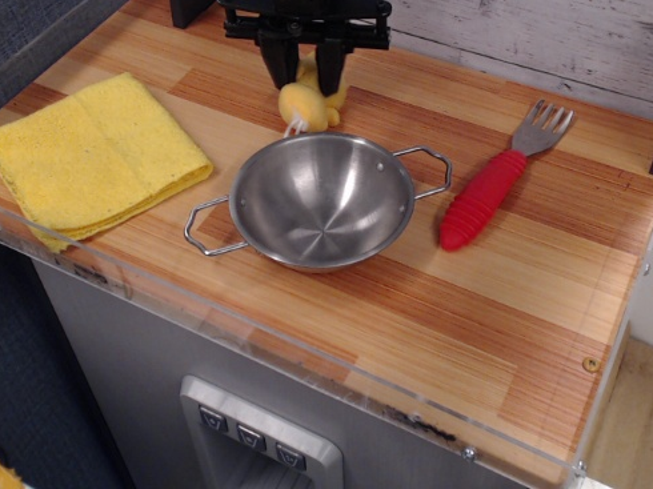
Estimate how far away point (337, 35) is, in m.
0.470
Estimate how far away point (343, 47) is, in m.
0.472
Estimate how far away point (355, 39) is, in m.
0.476
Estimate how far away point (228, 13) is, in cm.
48.3
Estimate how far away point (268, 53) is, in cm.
48.6
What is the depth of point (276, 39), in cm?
47.6
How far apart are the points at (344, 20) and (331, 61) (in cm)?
2.6
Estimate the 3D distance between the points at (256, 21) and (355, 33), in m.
0.061
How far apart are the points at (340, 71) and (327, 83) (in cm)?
1.4
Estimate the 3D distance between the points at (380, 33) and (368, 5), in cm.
1.9
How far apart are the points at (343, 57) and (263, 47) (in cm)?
4.8
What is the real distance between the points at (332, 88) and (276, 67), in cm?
3.7
